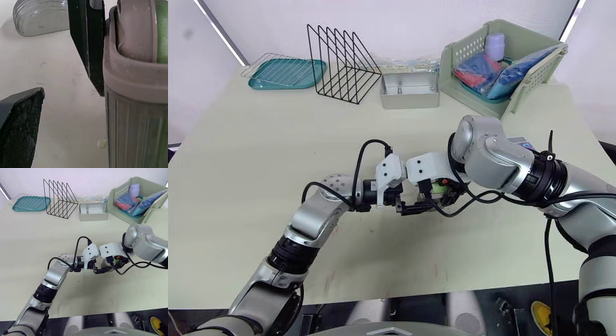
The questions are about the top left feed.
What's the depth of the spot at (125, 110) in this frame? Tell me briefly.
About 7.3 cm.
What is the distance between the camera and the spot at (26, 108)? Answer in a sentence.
That's 8.3 cm.
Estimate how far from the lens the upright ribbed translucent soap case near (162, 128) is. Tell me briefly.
Around 7.2 cm.
